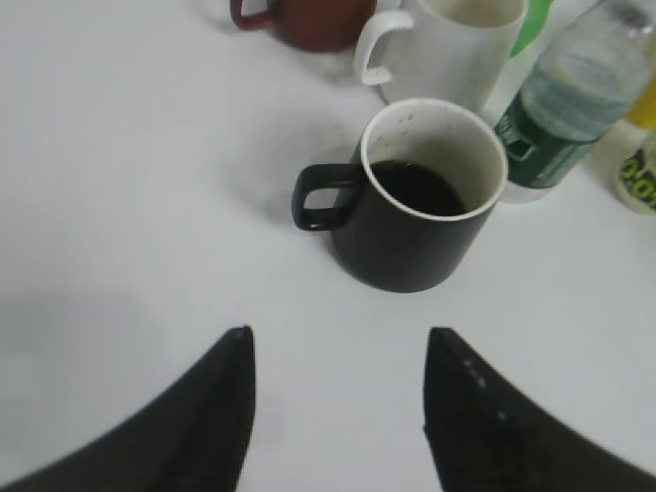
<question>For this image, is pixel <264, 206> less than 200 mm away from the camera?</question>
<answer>nope</answer>
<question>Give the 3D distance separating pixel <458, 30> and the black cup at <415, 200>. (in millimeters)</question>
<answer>113</answer>
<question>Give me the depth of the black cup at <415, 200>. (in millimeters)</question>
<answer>318</answer>
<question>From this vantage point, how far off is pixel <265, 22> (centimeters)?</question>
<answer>40.4</answer>
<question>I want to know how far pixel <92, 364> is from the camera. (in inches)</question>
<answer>10.9</answer>
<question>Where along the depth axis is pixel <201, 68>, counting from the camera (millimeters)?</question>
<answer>394</answer>
